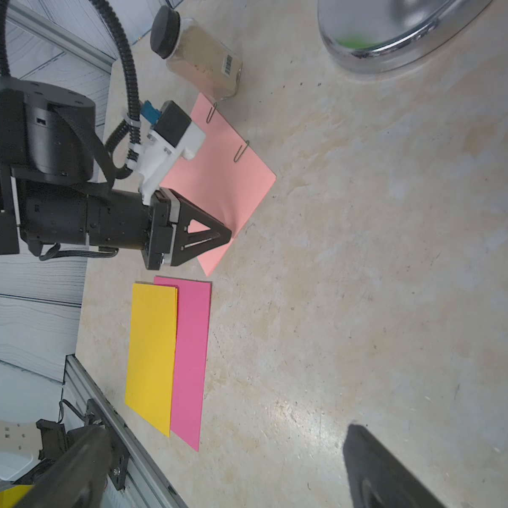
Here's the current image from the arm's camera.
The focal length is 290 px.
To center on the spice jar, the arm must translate left.
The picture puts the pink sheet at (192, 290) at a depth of 39.7 centimeters.
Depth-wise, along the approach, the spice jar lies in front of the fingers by 31.5 centimeters.
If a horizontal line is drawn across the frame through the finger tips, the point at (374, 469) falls below it.
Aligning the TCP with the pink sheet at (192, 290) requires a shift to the left.
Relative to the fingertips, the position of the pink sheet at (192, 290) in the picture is higher.
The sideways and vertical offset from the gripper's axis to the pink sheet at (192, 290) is 5.3 centimeters left and 11.3 centimeters down.
